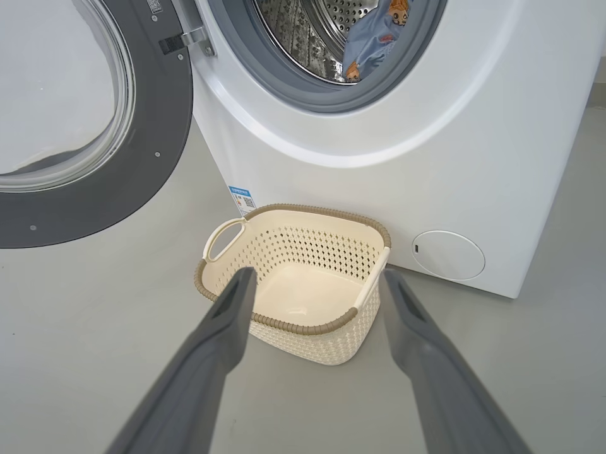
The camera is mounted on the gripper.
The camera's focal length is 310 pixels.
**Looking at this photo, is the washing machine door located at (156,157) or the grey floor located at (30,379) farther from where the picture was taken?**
The grey floor.

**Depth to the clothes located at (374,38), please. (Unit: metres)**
Approximately 0.420 m.

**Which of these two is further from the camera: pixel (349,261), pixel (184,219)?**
Pixel (184,219).

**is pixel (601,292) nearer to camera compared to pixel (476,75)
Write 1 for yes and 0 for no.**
0

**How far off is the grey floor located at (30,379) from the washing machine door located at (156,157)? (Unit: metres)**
Approximately 0.502 m.

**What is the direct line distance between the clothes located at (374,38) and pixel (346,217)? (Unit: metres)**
Approximately 0.257 m.

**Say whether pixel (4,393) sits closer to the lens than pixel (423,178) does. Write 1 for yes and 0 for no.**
0

